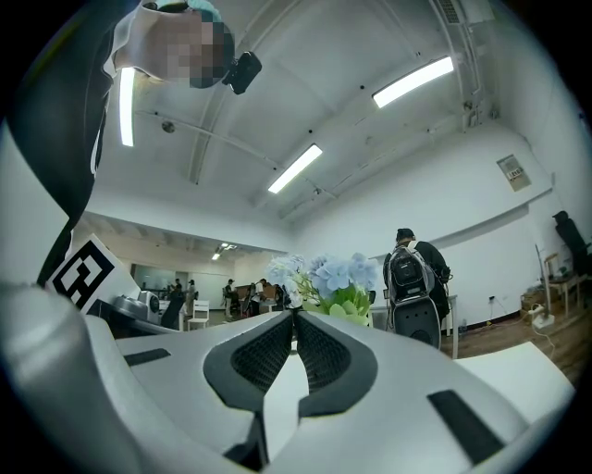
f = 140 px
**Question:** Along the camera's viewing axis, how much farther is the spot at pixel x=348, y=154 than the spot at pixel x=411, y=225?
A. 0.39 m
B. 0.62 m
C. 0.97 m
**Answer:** A

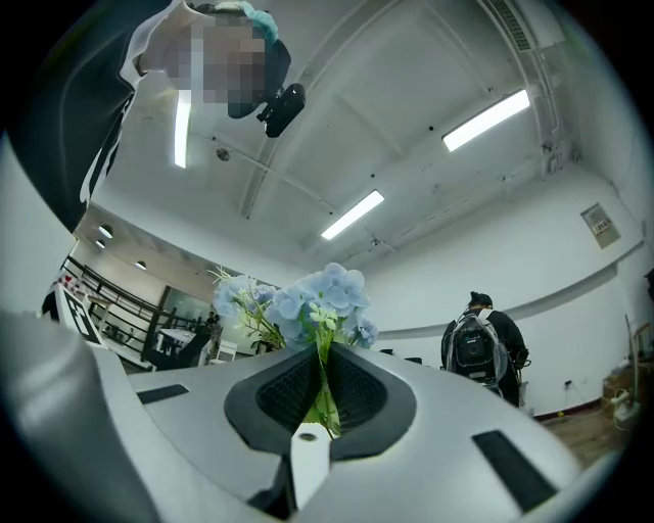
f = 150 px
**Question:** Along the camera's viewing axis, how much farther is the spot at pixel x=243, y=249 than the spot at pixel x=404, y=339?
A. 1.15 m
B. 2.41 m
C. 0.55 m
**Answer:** C

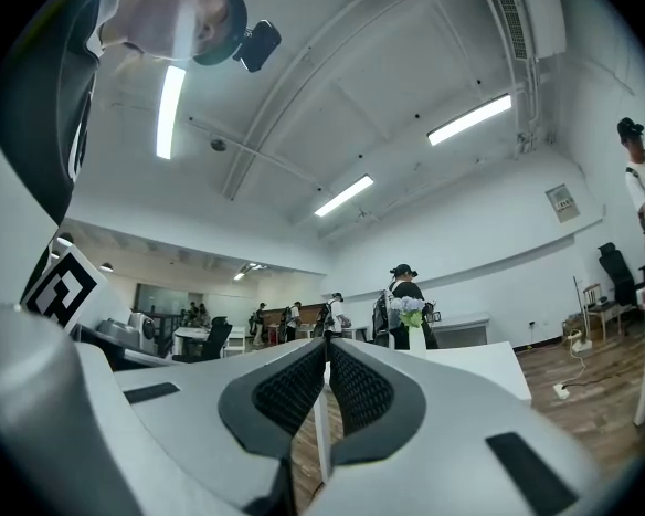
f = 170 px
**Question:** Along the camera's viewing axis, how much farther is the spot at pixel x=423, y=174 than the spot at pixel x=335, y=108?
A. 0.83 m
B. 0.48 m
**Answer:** A

